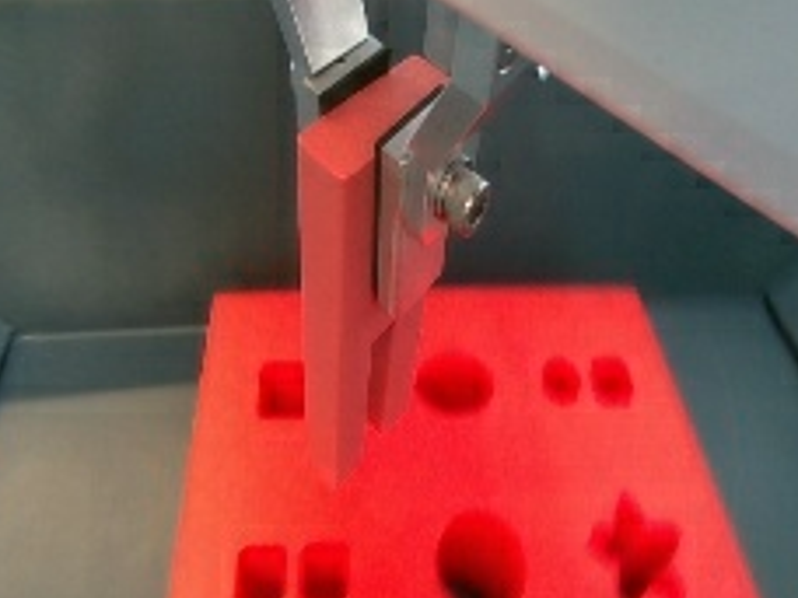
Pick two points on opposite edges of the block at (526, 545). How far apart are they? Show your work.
Actual size ~ 23.0 cm
Opposite edges: (176, 545), (736, 545)
Size in the image = 736 - 176 = 560 px
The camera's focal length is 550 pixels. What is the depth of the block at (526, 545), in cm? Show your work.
Distance from the camera = focal length * actual size / size in the image = 550 * 23.0 / 560 = 22.6 cm
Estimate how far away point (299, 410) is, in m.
0.286
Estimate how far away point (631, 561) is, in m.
0.235
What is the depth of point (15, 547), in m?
0.269
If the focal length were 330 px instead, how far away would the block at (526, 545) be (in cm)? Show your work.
Distance from the camera = focal length * actual size / size in the image = 330 * 23.0 / 560 = 13.6 cm
